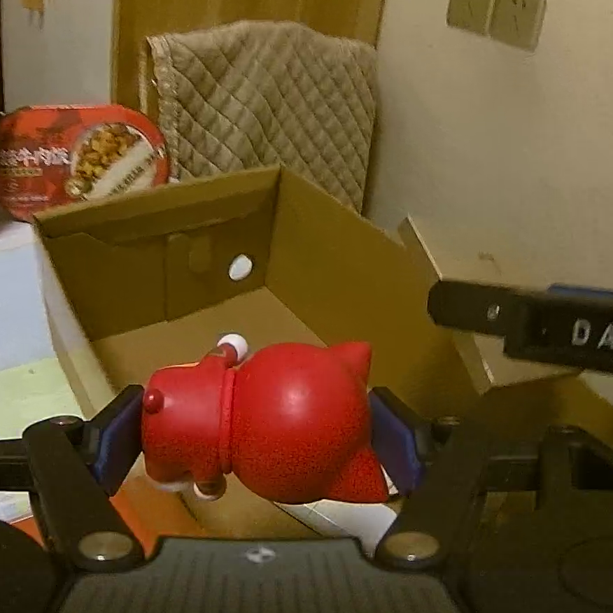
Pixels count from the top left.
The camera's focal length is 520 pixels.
Q1. The red figurine — real length? Report lengths in centimeters.
A1. ~5.9 centimetres.

Q2. What would you say the width of the red figurine is? Report lengths in centimeters.
A2. ~4.0 centimetres.

Q3. Camera-wise, the red snack pack at (50, 154) or the cardboard box at (139, 290), which is closer?
A3. The cardboard box.

